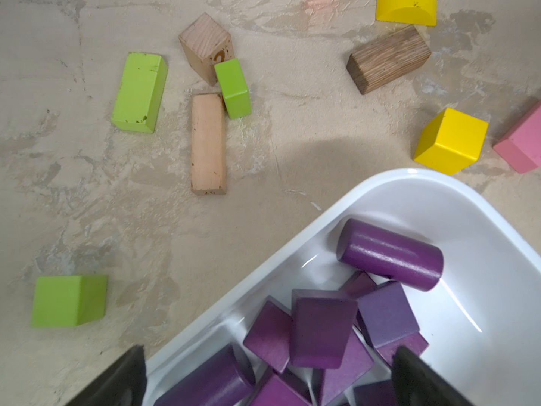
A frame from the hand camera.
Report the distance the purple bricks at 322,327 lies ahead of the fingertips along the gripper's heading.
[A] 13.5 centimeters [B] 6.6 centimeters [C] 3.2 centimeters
C

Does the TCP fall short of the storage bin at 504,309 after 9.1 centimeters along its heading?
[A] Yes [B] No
B

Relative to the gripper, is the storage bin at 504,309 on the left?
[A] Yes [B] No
B

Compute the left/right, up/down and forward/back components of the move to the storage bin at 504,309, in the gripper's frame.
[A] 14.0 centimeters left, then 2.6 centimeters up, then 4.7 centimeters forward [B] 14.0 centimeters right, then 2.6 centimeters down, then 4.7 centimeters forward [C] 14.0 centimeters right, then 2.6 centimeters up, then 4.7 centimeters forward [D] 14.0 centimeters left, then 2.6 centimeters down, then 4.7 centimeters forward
B

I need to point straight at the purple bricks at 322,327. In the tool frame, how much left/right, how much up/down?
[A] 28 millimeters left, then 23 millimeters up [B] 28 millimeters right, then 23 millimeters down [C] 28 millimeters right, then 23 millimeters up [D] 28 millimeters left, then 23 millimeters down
B

